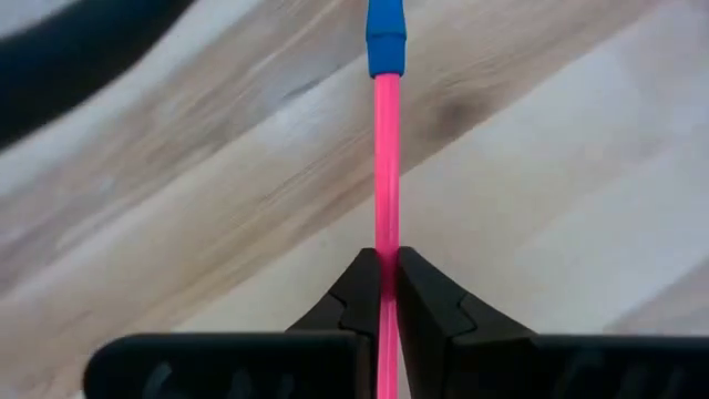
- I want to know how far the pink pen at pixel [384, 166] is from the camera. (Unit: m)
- about 0.102 m
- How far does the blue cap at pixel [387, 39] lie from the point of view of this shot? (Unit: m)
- about 0.100 m
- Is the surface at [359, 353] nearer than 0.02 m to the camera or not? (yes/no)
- no
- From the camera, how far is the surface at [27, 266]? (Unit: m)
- about 0.131 m
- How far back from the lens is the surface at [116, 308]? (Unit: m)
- about 0.132 m
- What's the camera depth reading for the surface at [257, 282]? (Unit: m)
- about 0.132 m
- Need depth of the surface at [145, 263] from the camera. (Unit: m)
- about 0.131 m
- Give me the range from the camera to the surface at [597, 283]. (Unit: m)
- about 0.132 m
